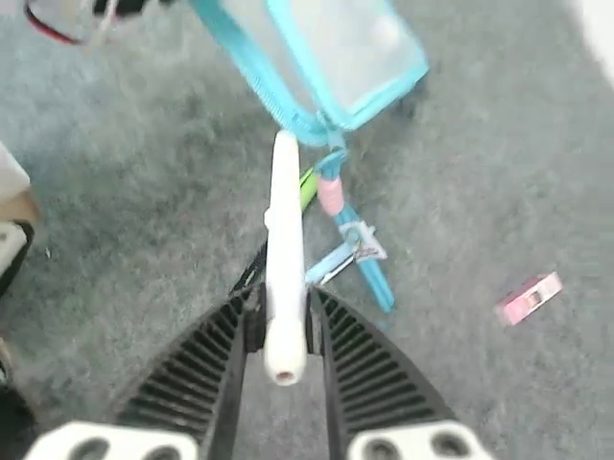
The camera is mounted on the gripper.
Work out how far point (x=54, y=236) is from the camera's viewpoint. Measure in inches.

10.9

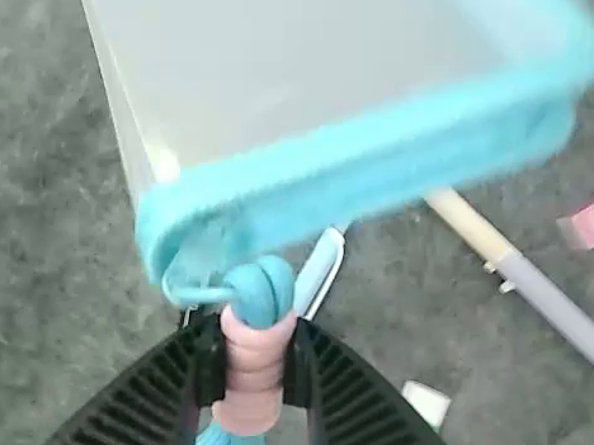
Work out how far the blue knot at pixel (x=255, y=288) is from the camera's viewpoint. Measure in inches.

4.6

